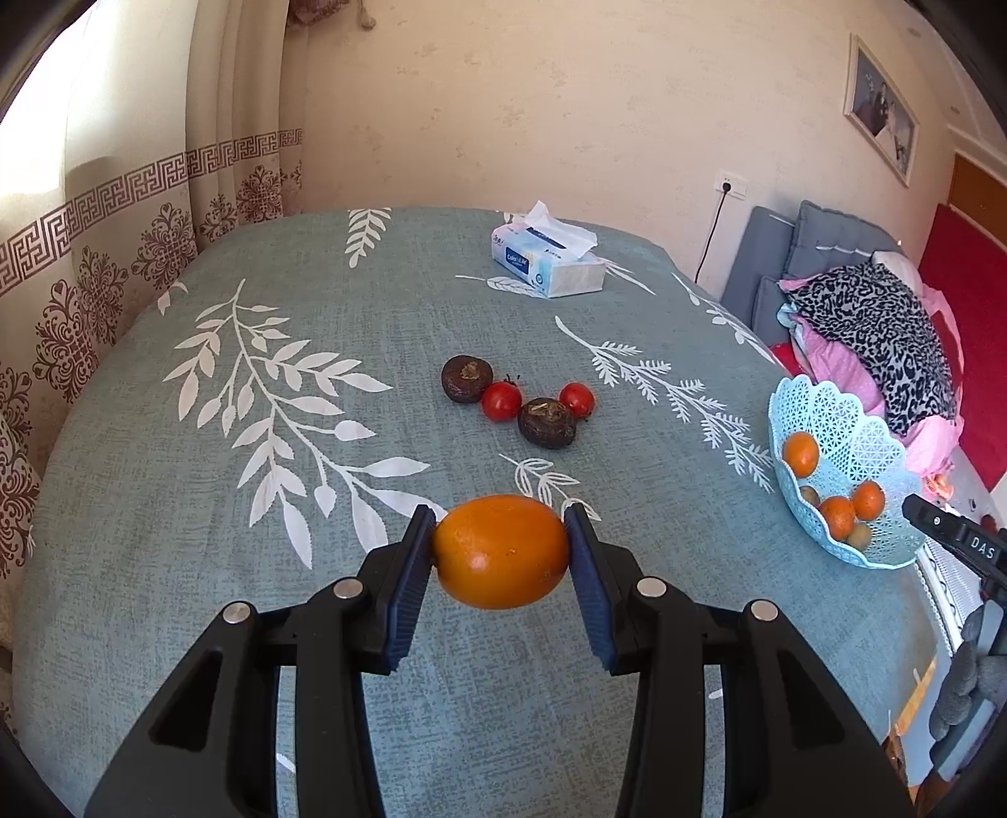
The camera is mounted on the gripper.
Prompt: A rope from the camera is just long enough to reach the large orange at pixel column 501, row 552. Would it reach the dark brown wrinkled round fruit at pixel column 466, row 376 too?
Response: no

Prompt: After exchanging the positions of the large orange at pixel column 501, row 552 and the dark brown wrinkled round fruit at pixel column 466, row 376, would the camera see the dark brown wrinkled round fruit at pixel column 466, row 376 as the more distant of the two?
Response: no

Prompt: If a lidar swept both from the same distance, which of the tissue box at pixel column 522, row 248 or the large orange at pixel column 501, row 552 would it hit with fewer beams?
Response: the large orange

